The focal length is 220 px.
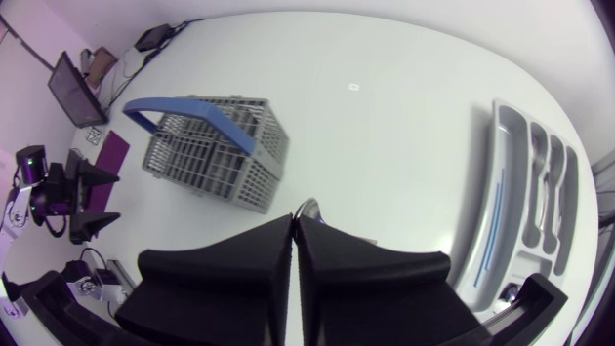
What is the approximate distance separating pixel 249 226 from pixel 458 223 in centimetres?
34.6

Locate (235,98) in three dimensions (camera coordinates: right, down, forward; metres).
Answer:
(-0.105, -0.109, 0.301)

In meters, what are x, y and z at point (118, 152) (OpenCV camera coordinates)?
(-0.619, -0.058, 0.533)

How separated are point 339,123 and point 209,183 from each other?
24.1 cm

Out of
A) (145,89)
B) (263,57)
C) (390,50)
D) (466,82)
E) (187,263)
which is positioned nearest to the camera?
(187,263)

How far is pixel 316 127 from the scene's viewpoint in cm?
39.3

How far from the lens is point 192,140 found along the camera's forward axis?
297 millimetres

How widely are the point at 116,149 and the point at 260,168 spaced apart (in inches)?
24.67

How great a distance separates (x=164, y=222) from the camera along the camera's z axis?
0.41 m

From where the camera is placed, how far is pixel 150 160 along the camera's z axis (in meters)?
0.32

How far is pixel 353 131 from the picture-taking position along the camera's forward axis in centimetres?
37.5

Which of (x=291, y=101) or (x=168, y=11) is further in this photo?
(x=168, y=11)

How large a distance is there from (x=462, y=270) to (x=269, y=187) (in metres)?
0.33

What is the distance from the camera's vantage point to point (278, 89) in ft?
1.45

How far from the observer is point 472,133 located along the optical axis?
0.32 meters

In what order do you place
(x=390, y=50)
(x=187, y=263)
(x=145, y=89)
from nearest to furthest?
(x=187, y=263)
(x=390, y=50)
(x=145, y=89)

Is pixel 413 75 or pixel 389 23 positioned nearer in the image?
pixel 413 75

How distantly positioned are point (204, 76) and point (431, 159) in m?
0.58

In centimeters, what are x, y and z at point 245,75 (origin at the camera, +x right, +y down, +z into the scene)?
(-14.8, -23.3, 48.1)

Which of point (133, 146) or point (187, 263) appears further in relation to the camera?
point (133, 146)

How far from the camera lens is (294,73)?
448 mm

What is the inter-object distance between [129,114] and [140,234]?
0.32 meters

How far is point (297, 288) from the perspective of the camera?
0.31 metres
